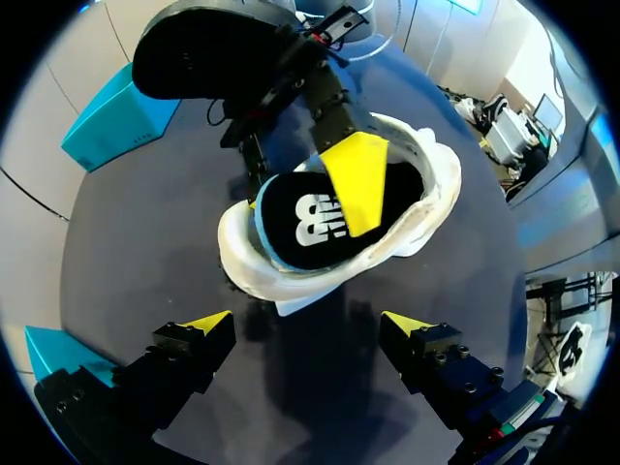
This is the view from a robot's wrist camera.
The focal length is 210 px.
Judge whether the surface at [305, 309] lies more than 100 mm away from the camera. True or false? true
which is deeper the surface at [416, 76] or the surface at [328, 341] the surface at [416, 76]
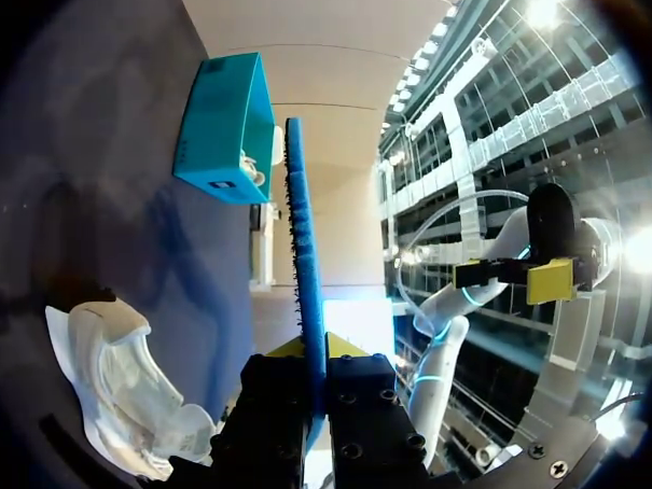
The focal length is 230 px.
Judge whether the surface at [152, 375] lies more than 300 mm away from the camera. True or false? false
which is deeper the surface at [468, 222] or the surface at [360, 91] the surface at [468, 222]
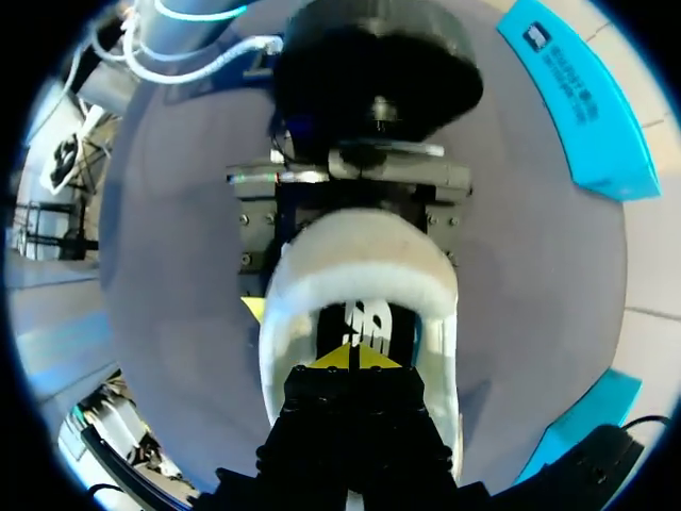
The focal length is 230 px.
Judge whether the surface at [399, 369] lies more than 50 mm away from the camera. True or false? true
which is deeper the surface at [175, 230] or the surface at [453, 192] the surface at [175, 230]
